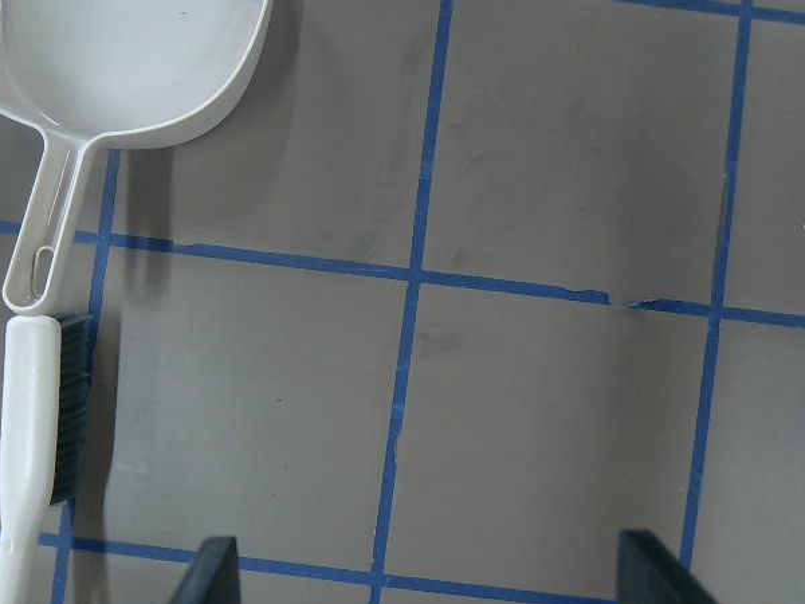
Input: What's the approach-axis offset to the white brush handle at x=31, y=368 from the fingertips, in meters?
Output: Measured along the approach axis, the fingertips are short of the white brush handle at x=31, y=368 by 0.275 m.
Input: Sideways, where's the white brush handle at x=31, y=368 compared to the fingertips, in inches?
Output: For the fingers to line up with the white brush handle at x=31, y=368, the hand should shift 10.1 in left.
